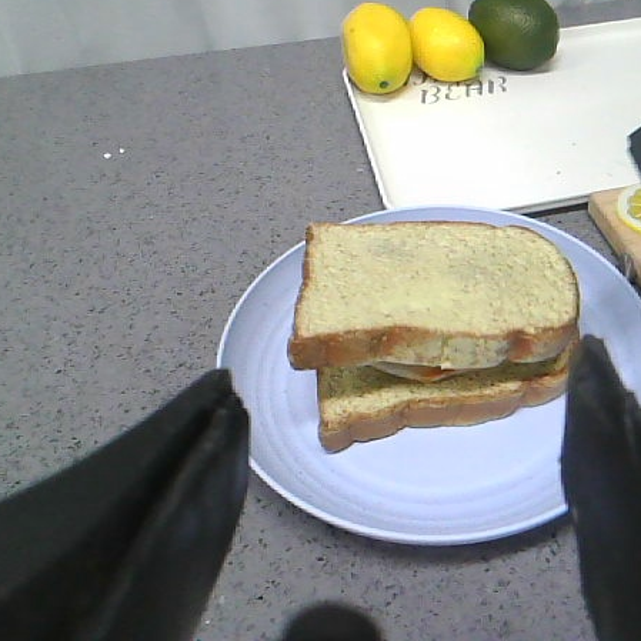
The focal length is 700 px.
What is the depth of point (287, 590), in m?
0.30
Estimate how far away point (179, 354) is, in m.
0.40
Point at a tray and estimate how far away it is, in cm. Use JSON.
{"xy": [524, 142], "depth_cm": 56.1}
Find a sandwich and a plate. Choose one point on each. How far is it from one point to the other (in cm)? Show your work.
Sandwich: pixel (433, 323), depth ≈ 33.1 cm
Plate: pixel (483, 483), depth ≈ 33.3 cm
Difference across the image ≈ 7.9 cm
Depth difference = 33.3 - 33.1 = 0.2 cm
Straight-line distance = sqrt(difference across the image^2 + depth difference^2) = sqrt(7.9^2 + 0.2^2) = 7.9 cm
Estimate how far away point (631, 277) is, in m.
0.42
